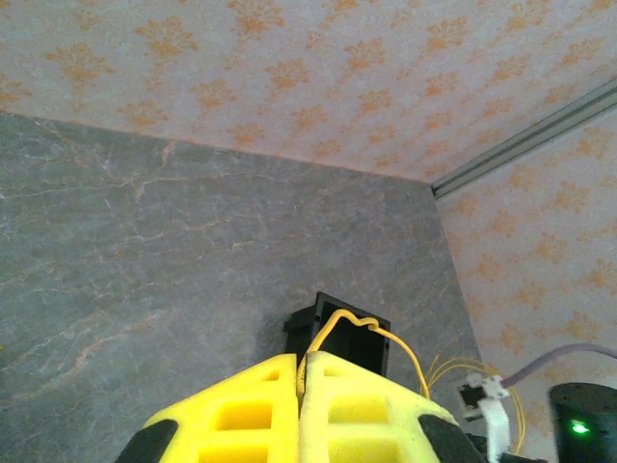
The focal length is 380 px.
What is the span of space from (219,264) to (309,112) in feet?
0.806

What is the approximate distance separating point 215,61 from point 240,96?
66 mm

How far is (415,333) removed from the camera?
0.641 meters

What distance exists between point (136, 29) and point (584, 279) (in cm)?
74.4

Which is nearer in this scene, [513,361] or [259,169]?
[259,169]

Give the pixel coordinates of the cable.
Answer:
(338, 313)

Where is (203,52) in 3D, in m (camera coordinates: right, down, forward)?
(-0.107, -0.192, 0.404)

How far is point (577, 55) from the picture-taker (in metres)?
0.518

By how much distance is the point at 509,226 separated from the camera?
2.425 ft

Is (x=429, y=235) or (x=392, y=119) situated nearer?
(x=392, y=119)

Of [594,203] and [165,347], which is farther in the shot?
[594,203]

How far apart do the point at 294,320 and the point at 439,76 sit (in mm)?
383

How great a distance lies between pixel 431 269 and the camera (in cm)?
72.5

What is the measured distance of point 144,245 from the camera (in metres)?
0.453

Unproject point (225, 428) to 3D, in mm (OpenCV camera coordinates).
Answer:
(-14, 35, 67)

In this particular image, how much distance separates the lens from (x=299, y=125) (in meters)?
0.559

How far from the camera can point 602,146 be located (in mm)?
616

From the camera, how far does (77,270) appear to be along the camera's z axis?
0.405m
